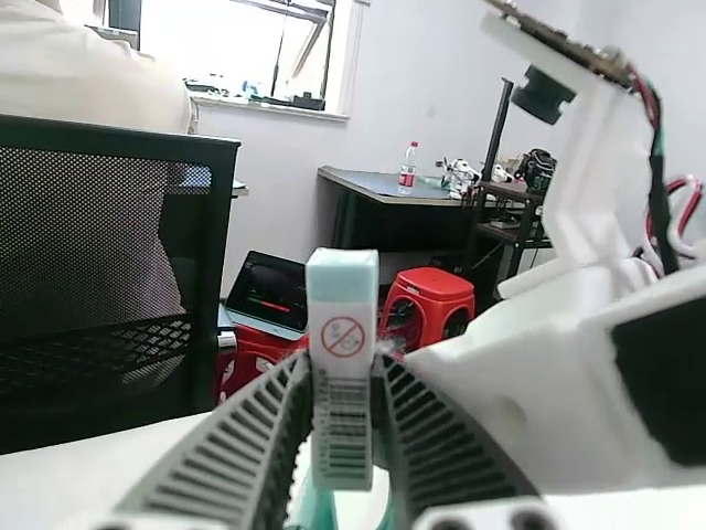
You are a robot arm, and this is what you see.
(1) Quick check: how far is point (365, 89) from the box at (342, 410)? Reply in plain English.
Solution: The distance of point (365, 89) from the box at (342, 410) is about 258.4 centimetres.
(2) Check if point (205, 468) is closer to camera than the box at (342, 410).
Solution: yes
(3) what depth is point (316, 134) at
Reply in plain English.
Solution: The z-distance from the camera to point (316, 134) is 247.2 centimetres.
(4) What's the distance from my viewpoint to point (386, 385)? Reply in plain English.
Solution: The range from the camera to point (386, 385) is 11.7 centimetres.
